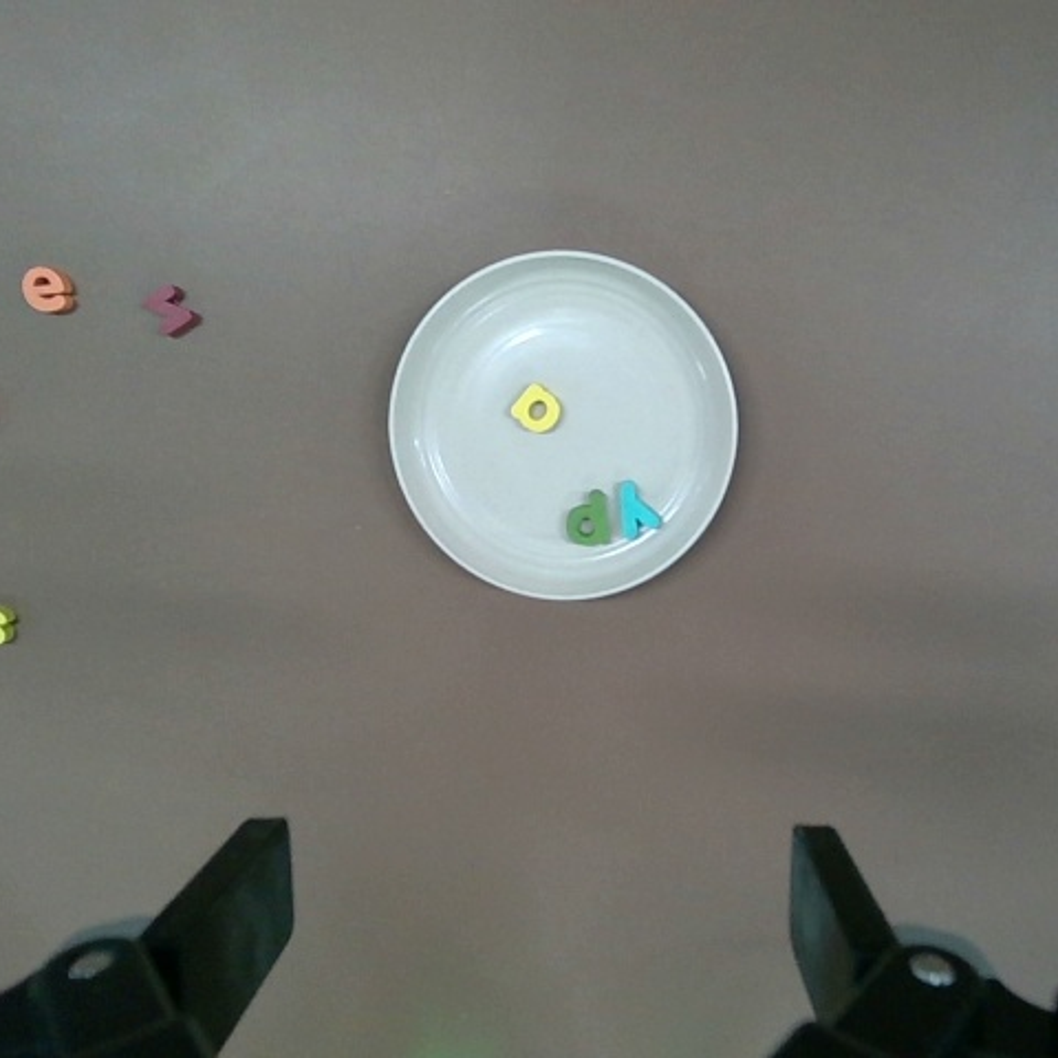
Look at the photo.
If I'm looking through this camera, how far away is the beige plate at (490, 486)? ~51.3 cm
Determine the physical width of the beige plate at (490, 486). ~20.1 cm
